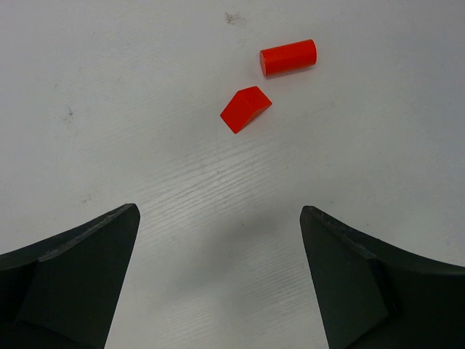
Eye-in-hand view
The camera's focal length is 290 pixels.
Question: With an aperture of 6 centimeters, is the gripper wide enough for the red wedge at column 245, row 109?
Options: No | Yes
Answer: Yes

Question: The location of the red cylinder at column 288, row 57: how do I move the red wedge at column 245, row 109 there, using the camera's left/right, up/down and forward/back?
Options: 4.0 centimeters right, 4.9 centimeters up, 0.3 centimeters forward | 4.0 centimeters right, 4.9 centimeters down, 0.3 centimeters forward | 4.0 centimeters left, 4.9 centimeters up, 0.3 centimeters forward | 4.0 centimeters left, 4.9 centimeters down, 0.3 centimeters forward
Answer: 4.0 centimeters right, 4.9 centimeters up, 0.3 centimeters forward

